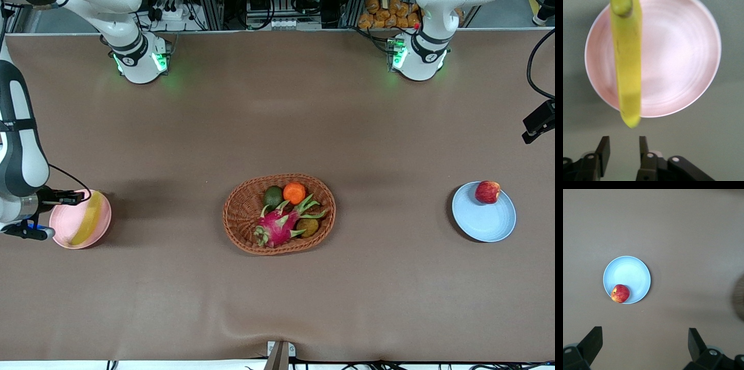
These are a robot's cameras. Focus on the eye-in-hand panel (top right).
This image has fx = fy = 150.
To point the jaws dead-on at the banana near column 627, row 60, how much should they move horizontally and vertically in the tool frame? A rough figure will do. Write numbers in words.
Zero centimetres right, nine centimetres up

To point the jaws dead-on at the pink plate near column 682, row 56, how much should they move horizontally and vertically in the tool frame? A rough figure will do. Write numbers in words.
Nine centimetres right, eleven centimetres up

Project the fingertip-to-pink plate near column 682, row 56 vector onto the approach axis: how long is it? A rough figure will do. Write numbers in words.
Eight centimetres

